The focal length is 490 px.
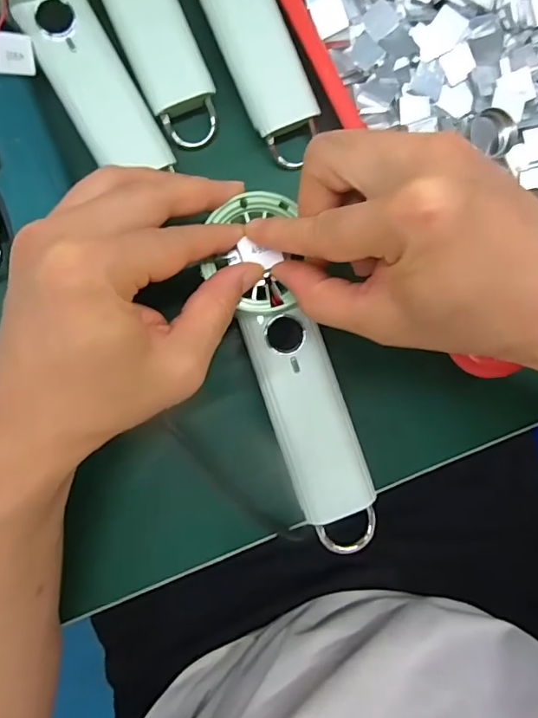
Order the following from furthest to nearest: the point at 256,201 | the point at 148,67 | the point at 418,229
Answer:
the point at 148,67, the point at 256,201, the point at 418,229

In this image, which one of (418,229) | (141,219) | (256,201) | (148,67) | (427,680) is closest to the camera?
(418,229)

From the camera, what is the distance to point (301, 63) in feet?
0.91

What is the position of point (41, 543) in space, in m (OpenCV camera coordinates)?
(-0.100, 0.079, 0.224)

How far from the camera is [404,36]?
0.29 metres

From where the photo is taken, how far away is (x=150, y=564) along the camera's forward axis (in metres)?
0.30

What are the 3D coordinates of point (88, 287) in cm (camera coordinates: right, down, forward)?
(-6.3, -2.5, 16.9)

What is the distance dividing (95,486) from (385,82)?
11.90 inches

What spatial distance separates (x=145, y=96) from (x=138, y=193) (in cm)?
11.2

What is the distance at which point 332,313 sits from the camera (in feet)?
0.71

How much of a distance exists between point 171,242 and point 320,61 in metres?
0.17

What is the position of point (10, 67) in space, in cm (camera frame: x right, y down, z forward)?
(-14.4, -16.2, 25.4)

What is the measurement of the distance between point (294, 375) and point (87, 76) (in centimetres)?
20.6

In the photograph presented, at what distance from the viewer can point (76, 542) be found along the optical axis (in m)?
0.30

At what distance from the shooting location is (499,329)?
0.19m

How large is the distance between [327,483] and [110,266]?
159mm

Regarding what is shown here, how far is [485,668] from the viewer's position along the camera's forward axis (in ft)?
1.04

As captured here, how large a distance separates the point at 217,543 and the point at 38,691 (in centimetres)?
10.6

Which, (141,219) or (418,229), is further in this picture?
(141,219)

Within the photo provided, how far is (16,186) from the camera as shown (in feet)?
0.87

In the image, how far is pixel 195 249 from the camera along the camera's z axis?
0.700ft

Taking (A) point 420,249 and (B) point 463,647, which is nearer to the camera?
(A) point 420,249
